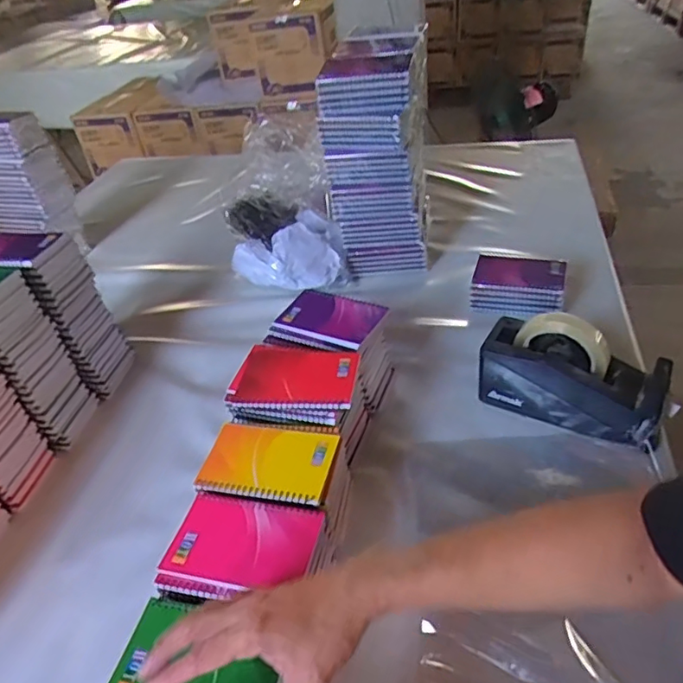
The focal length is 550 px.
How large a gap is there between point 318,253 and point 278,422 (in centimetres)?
37.7

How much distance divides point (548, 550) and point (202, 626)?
232 mm

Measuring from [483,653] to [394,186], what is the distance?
629mm

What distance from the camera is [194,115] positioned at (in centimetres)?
206.2

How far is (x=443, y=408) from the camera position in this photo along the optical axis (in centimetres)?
71.3

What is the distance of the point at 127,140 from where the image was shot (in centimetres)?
213.4

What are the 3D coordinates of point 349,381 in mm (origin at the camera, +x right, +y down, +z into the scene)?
(9, 43, 589)

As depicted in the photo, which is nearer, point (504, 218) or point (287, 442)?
point (287, 442)

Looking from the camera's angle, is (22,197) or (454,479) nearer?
(454,479)

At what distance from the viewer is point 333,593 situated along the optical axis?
0.360 meters

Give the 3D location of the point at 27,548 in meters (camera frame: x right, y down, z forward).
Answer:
(-0.351, 0.231, 0.617)

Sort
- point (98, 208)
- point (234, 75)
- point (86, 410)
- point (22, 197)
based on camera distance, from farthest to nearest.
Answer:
point (234, 75) → point (98, 208) → point (22, 197) → point (86, 410)

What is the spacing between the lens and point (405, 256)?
0.928 metres

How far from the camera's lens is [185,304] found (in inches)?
37.63

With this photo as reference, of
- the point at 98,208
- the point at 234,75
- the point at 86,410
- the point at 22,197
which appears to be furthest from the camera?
the point at 234,75

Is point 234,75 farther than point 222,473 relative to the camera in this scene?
Yes

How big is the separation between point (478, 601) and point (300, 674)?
122mm

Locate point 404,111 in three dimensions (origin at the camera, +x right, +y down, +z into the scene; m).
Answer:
(0.087, -0.321, 0.770)

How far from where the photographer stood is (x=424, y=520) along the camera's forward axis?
0.574 metres

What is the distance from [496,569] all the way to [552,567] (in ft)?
0.114

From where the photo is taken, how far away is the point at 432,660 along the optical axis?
1.623 feet

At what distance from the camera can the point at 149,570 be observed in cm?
57.5

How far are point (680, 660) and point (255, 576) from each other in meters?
0.349
